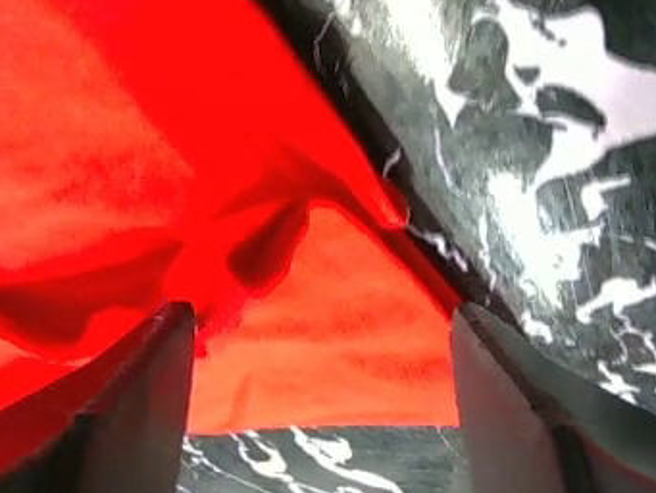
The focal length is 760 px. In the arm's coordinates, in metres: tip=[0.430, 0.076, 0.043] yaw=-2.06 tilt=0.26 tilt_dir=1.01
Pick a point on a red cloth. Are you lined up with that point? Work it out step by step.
Red cloth: pixel (6, 124)
Spot straight below the gripper: (352, 217)
Error right in the image ≈ -0.086 m
Error up in the image ≈ 0.005 m
Image right, in the arm's axes = (cos(yaw), sin(yaw)) = (cos(-2.06), sin(-2.06)) = (-0.470, -0.883)
Image up, in the arm's axes = (-sin(yaw), cos(yaw)) = (0.883, -0.470)
Move = error right * image right + error up * image up = -0.086 * (-0.470, -0.883) + 0.005 * (0.883, -0.470) = (0.045, 0.074) m
Target = tip + move = (0.430, 0.076) + (0.045, 0.074) = (0.475, 0.150) m
Distance to move = sqrt(0.045^2 + 0.074^2) = 0.087 m
Lined up (within 0.02 m)? 0.087 >= 0.02, so no
